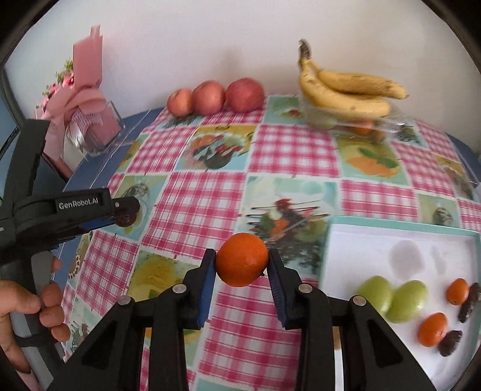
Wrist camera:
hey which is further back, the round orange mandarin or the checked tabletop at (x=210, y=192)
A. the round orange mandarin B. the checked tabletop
B.
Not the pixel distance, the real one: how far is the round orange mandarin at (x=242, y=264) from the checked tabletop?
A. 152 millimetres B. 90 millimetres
A.
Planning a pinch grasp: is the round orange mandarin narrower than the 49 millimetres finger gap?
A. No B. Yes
B.
